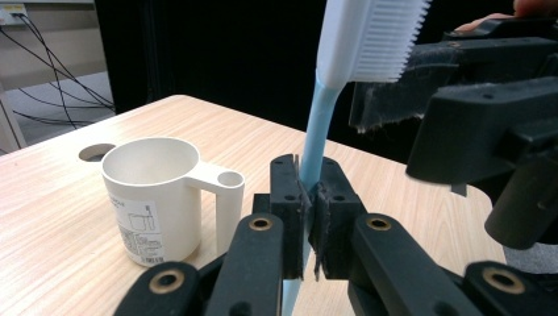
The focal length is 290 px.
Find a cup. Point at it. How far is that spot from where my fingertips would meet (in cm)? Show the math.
Where the fingertips would meet: at (303, 177), depth ≈ 11.4 cm
Cup: at (157, 174), depth ≈ 27.3 cm
Ahead = object depth − fingertip depth = 27.3 − 11.4 = 15.9 cm
Right of the fingertips ≈ -12.6 cm
Down from the fingertips ≈ 0.8 cm
Straight-line distance = √(ahead² + right² + down²) = √(15.9² + (-12.6)² + 0.8²) = 20.3 cm
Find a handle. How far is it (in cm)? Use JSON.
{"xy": [212, 178], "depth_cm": 21.5}
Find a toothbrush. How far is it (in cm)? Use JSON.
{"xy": [370, 28], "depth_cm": 6.6}
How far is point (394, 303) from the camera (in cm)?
5.2
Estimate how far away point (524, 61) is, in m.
0.118
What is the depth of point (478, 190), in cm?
42.0
